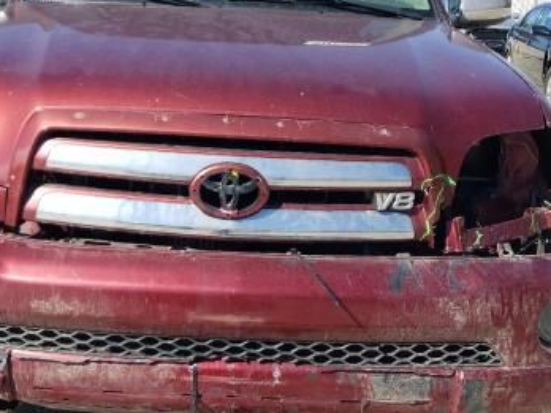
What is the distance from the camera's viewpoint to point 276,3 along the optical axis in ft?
10.4

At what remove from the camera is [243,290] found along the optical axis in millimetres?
1977

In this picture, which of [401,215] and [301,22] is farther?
[301,22]

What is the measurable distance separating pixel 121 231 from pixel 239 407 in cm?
54

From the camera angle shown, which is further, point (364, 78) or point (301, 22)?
point (301, 22)

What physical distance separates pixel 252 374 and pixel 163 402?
238 mm

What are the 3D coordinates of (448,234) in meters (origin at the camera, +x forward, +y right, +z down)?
(2.19, 0.46, 0.07)

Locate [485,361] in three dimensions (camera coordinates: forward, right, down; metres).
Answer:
(2.19, 0.55, 0.41)

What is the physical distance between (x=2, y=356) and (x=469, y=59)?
1.68 metres

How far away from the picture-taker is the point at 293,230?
2079 millimetres

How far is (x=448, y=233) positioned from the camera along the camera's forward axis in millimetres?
2197

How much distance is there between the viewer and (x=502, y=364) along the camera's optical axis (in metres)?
2.17

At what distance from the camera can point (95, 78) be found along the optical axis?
2116 millimetres

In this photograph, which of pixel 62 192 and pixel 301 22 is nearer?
pixel 62 192

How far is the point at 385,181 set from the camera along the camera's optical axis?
2126 mm

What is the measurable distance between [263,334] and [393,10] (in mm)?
1774

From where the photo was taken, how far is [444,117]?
7.20 ft

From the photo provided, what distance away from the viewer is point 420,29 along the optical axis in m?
2.98

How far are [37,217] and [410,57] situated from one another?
4.03 feet

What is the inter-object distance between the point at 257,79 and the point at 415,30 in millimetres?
993

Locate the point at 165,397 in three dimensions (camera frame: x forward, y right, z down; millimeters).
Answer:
(2043, -280, 484)
